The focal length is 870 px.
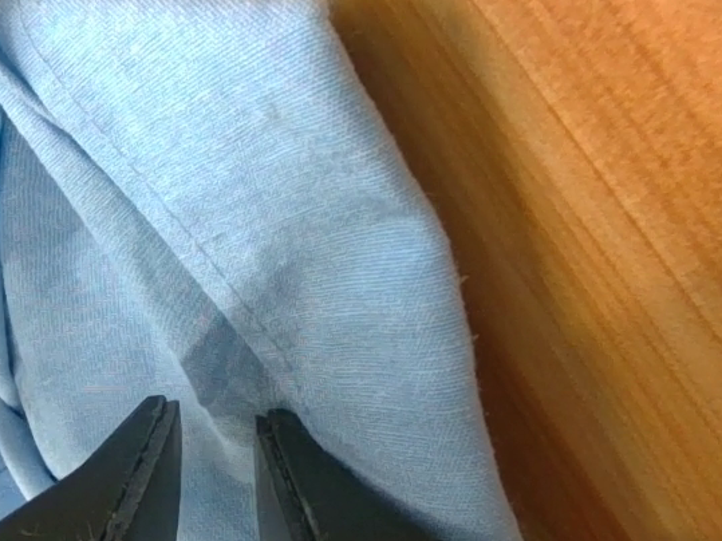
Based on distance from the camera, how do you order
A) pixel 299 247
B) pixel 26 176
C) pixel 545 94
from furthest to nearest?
pixel 26 176, pixel 299 247, pixel 545 94

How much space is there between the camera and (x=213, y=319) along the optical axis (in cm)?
12.4

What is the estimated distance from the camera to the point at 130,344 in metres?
0.145

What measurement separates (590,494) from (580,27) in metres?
0.054

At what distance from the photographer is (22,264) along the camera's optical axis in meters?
0.158

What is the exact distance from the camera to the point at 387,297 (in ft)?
0.330

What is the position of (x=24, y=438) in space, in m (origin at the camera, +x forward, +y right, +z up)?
(0.200, -0.082, -0.041)

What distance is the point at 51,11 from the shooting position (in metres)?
0.115

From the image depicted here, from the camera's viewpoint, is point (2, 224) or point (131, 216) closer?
point (131, 216)

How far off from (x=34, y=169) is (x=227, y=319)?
0.164ft

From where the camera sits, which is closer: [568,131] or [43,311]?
[568,131]

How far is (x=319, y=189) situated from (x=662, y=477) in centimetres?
4.8

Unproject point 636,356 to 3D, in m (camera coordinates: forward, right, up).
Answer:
(0.091, 0.027, -0.009)

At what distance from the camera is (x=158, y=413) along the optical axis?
13.2 cm

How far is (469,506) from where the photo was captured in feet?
0.340

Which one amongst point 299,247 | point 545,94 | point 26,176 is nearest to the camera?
point 545,94

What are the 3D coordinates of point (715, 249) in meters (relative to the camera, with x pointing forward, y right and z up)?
(0.080, 0.030, 0.002)

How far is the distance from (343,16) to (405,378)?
41 millimetres

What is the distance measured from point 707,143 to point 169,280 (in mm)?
76

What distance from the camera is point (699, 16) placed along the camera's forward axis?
72 millimetres

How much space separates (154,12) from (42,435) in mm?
110

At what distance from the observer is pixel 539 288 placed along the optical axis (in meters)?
0.096

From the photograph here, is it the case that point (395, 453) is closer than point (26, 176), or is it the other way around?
point (395, 453)
